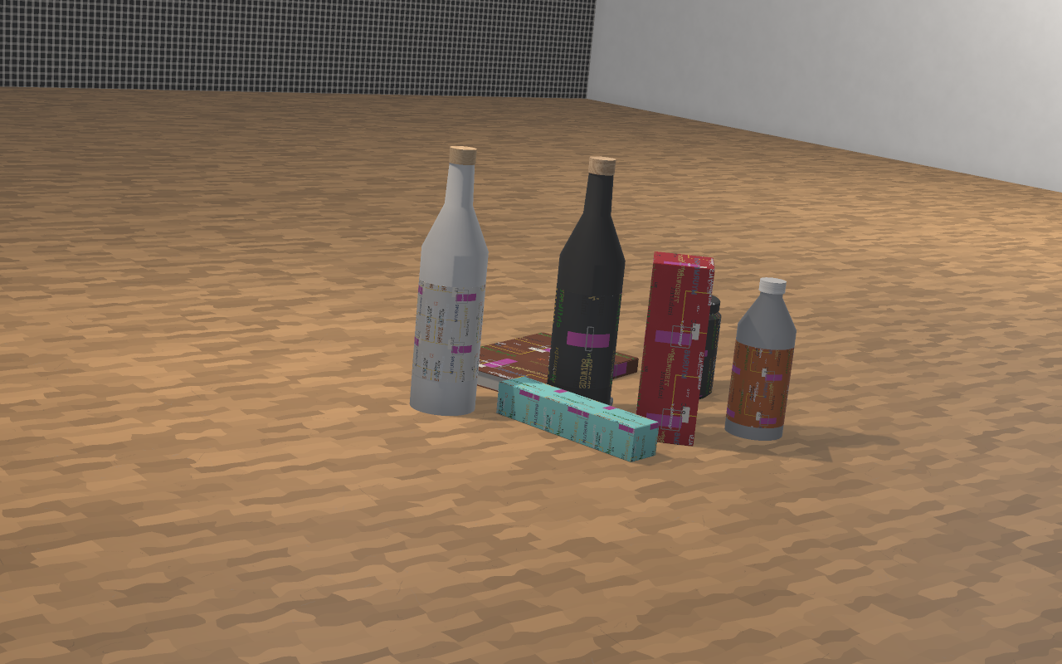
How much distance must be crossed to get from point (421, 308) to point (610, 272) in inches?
8.52

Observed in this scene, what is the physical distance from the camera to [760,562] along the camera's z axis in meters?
1.399

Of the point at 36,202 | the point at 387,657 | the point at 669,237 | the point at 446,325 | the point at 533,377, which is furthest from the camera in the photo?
the point at 669,237

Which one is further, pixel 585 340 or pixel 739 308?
pixel 739 308

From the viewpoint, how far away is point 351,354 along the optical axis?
1.965 metres

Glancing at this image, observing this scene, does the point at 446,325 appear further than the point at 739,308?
No

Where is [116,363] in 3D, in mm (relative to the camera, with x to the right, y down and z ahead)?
(-493, 38, 1827)

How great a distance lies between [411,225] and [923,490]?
146.9cm

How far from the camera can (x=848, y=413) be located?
1.912 m

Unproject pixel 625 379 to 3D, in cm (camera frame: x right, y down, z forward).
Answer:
(12.1, 6.1, 197.1)

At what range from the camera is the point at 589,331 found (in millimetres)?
1745

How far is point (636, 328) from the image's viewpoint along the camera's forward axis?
2256mm

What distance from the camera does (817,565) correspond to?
4.606ft

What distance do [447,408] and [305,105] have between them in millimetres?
3183

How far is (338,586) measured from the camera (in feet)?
4.135

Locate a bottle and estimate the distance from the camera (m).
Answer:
(589, 295), 1.735 m

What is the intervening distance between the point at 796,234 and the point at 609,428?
5.464 ft

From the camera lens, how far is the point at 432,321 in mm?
1724
